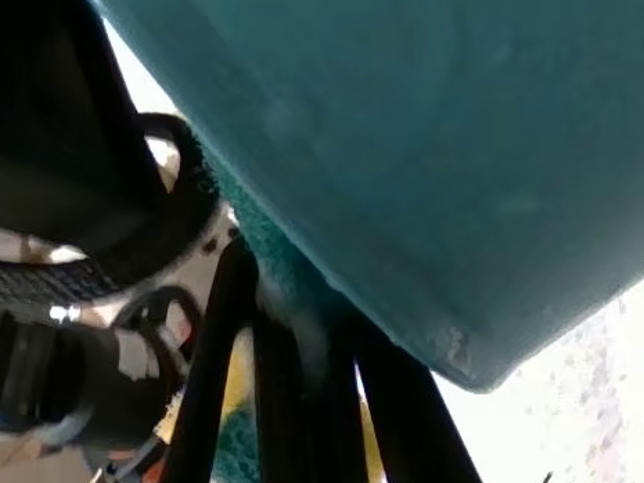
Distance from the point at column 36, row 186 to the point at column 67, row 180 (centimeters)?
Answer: 0.6 cm
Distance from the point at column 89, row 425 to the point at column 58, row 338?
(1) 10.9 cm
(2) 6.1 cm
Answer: (2) 6.1 cm
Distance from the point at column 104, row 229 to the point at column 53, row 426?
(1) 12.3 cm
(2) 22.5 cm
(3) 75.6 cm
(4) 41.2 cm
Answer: (4) 41.2 cm
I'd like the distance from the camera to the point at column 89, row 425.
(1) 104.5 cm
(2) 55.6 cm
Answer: (2) 55.6 cm
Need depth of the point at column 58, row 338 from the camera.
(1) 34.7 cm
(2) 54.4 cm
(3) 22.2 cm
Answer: (2) 54.4 cm
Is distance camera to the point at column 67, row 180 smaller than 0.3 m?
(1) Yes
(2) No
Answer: (1) Yes
